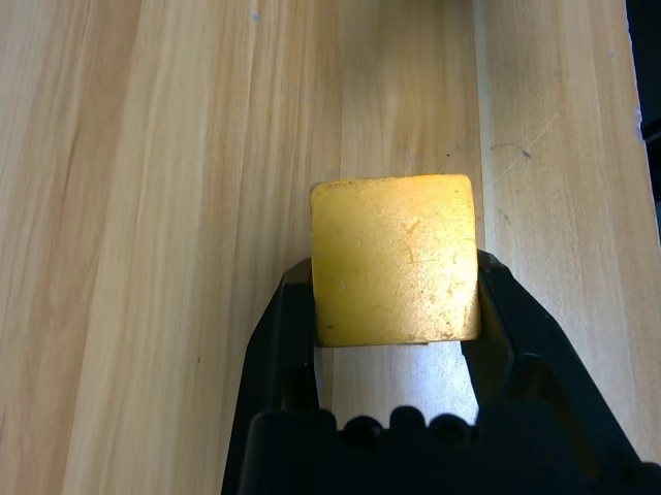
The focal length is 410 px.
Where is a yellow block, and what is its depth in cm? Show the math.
Position in the image: (396, 250)
Opposite edges: (312, 265), (477, 255)
Size in the image = √((477 - 312)² + (265 - 255)²) = 165 px
Physical size ≈ 4.0 cm
Distance = focal length × physical size / size in the image = 410 × 4.0 / 165 = 9.9 cm
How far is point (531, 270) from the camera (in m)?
0.218
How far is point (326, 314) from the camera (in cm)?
10.1
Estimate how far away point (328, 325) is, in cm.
10.1
